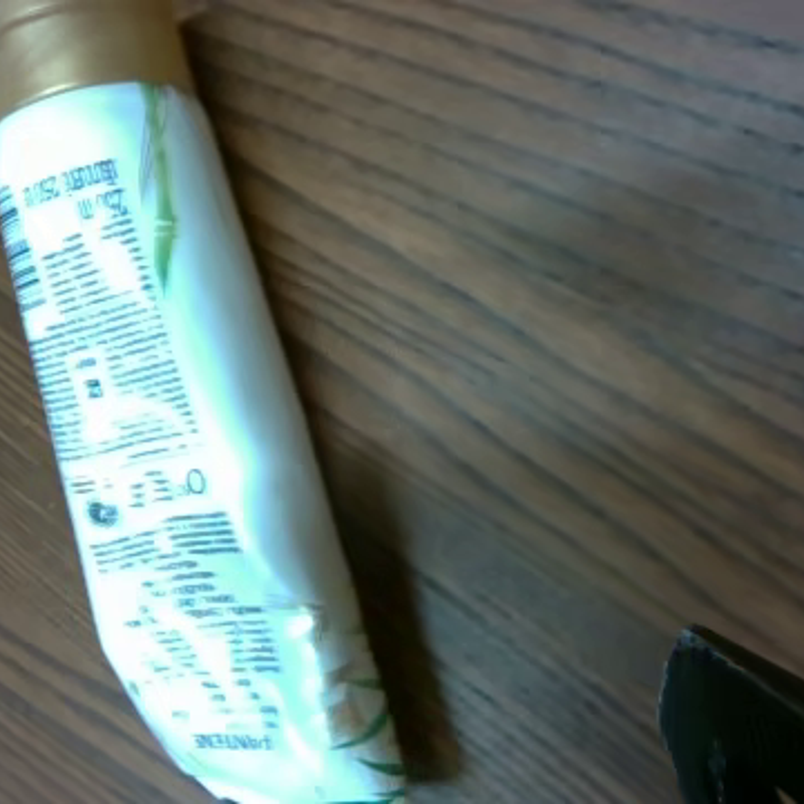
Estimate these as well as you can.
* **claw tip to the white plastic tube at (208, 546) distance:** 0.064 m
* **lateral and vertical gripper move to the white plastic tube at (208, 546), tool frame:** 0.022 m to the left, 0.022 m down
